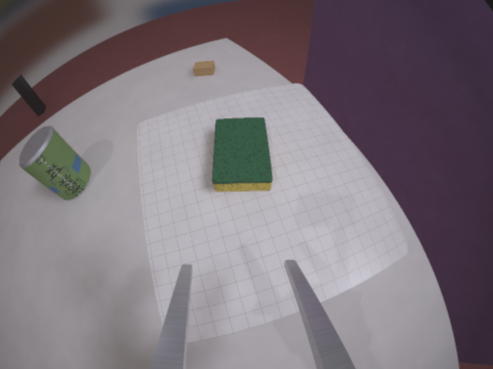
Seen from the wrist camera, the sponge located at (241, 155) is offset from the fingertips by 1.9 cm to the right.
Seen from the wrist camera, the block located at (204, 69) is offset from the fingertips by 3.2 cm to the left.
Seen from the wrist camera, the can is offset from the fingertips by 23.3 cm to the left.
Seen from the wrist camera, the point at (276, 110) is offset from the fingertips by 8.8 cm to the right.
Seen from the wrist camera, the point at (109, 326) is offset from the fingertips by 14.6 cm to the left.
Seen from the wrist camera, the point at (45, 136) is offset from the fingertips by 24.2 cm to the left.
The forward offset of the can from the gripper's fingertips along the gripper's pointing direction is 13.2 cm.
